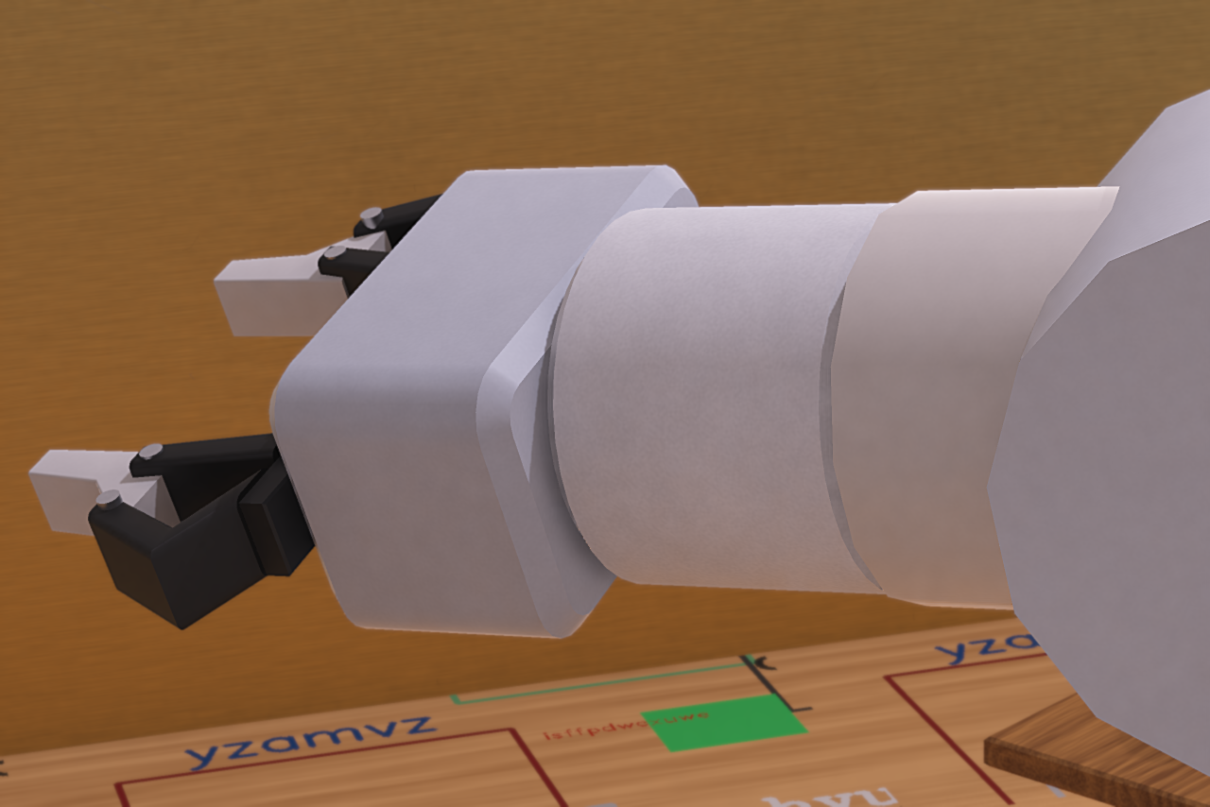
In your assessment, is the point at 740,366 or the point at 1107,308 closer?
the point at 1107,308

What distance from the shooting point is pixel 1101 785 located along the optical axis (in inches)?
32.92

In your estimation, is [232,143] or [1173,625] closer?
[1173,625]

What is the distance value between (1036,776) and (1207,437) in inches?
13.17

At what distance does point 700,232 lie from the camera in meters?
0.61

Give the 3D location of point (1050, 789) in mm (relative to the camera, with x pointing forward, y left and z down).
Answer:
(1070, -136, 117)

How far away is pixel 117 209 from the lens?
42.36 inches

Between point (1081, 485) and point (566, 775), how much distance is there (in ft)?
1.88

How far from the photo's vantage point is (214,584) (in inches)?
24.72

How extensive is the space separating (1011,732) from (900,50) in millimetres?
336

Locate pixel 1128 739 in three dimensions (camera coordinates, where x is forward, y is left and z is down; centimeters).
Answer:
(85.4, -12.7, 8.2)

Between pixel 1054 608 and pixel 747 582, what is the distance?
85 millimetres

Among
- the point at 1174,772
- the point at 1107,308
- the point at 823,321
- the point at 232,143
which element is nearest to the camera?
the point at 1107,308

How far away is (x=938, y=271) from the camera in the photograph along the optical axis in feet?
1.89

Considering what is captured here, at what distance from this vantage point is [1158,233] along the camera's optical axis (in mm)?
523

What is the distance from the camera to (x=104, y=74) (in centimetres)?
106.3

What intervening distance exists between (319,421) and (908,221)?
109 millimetres

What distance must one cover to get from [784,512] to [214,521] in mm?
105

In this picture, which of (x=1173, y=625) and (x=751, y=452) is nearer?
(x=1173, y=625)

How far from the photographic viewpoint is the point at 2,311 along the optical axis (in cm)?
107.5

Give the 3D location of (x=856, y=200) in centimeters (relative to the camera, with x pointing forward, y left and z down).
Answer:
(114.4, -8.2, -6.6)

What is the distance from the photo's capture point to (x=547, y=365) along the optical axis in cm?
61.0

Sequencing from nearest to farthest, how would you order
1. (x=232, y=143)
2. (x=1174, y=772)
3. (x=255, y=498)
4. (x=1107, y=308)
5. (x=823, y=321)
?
(x=1107, y=308)
(x=823, y=321)
(x=255, y=498)
(x=1174, y=772)
(x=232, y=143)
